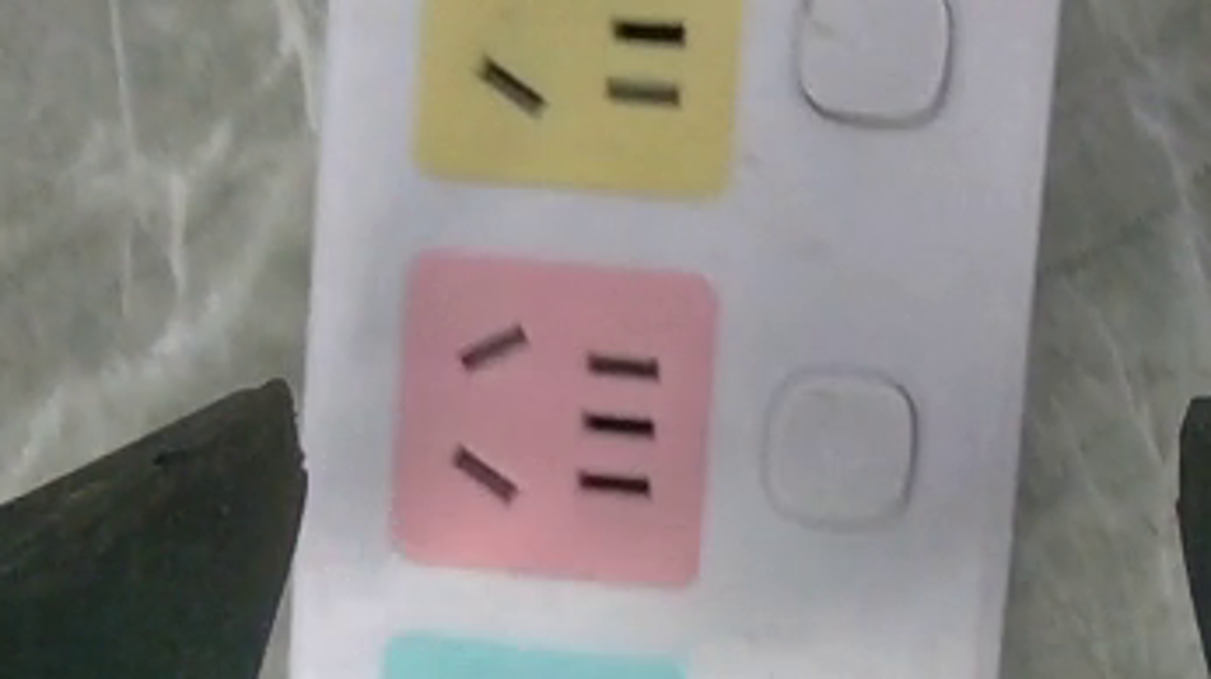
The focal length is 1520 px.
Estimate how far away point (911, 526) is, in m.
0.161
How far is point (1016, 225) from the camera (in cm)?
15.8
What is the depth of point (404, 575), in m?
0.166
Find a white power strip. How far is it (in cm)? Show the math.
Position in the image: (687, 211)
Opposite edges: (318, 217), (1033, 270)
Apparent size = √((1033 − 318)² + (270 − 217)²) = 717 px
Actual size ≈ 7.7 cm
Distance = focal length × actual size ÷ apparent size = 1520 × 7.7 ÷ 717 = 16.3 cm
